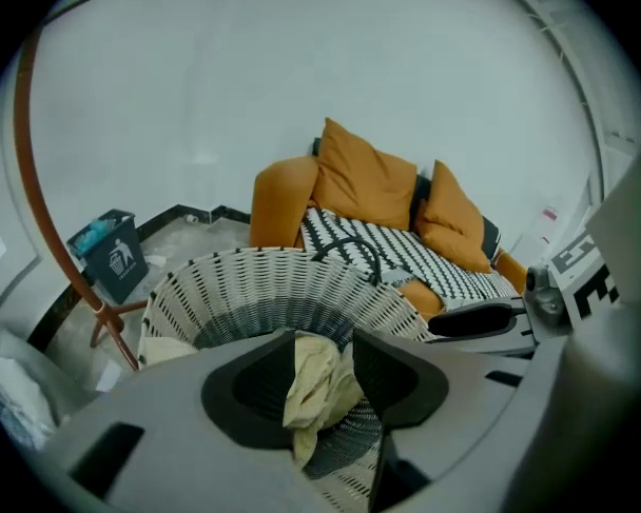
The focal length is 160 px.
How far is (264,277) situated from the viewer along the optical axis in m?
0.300

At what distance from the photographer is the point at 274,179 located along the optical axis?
264mm

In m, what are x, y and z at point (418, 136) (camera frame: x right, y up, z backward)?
(0.531, 0.651, -0.661)

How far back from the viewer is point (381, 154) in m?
0.558

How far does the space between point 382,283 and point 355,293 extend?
58 millimetres

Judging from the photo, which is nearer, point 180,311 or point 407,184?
point 180,311

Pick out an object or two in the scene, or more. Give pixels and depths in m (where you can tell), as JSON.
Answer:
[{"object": "cream cloth", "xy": [317, 389], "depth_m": 0.214}, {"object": "small bin", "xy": [113, 256]}, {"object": "basket", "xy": [250, 290], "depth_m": 0.301}]

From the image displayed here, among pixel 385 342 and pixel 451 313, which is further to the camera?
pixel 451 313

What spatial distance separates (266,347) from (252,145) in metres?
0.978

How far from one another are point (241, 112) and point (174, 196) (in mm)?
680

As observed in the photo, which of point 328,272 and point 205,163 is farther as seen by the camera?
point 205,163

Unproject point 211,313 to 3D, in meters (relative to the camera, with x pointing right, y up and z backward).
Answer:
(-0.213, -0.112, -0.268)

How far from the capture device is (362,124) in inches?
25.80

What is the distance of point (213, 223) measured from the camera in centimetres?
93.5

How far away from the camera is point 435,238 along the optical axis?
0.565m

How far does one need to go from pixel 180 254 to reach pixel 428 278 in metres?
1.070

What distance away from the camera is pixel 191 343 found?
222mm

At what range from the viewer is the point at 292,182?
0.286m
